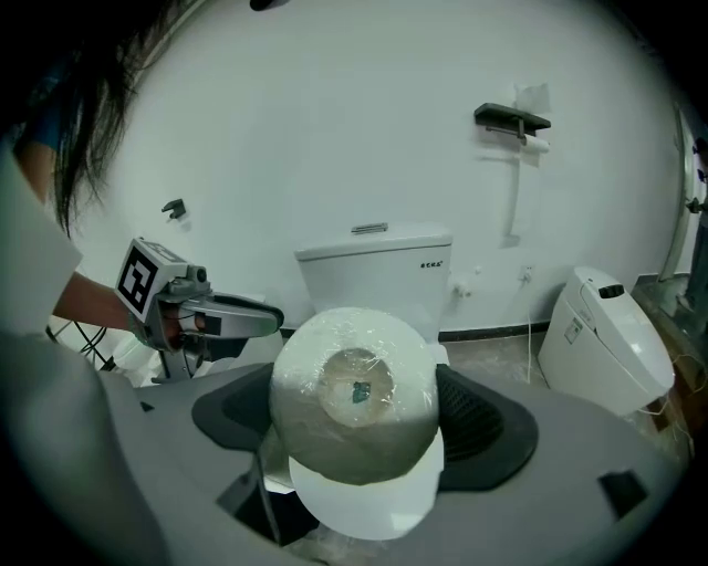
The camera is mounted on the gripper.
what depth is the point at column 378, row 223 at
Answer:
The depth is 379 millimeters.
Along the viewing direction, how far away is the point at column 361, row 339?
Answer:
Close to 79 millimeters.
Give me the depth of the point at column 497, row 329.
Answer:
It's 792 millimeters away.
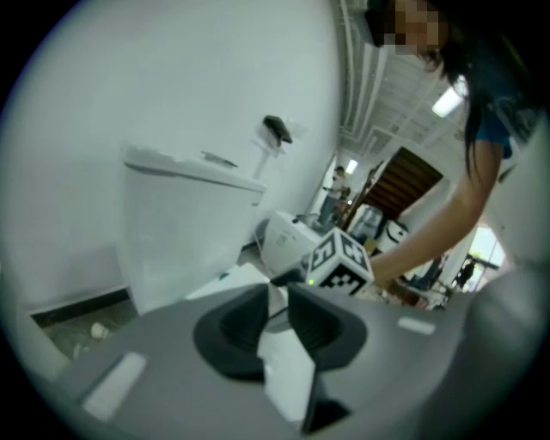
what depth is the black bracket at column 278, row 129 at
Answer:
The depth is 731 millimeters.
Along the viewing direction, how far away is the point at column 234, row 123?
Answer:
Close to 511 millimeters.
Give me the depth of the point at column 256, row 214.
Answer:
It's 1180 millimeters away.
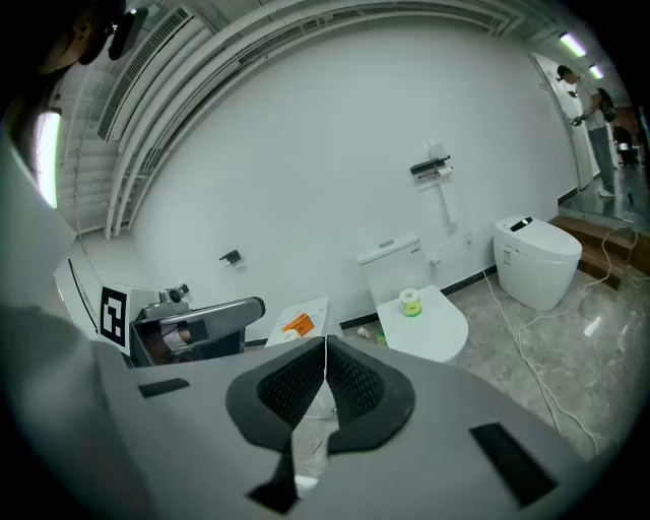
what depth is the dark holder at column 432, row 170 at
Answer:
The depth is 873 millimeters.
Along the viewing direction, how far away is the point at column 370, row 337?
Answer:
Close to 1205 millimeters.
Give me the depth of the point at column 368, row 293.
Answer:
It's 1249 millimeters away.
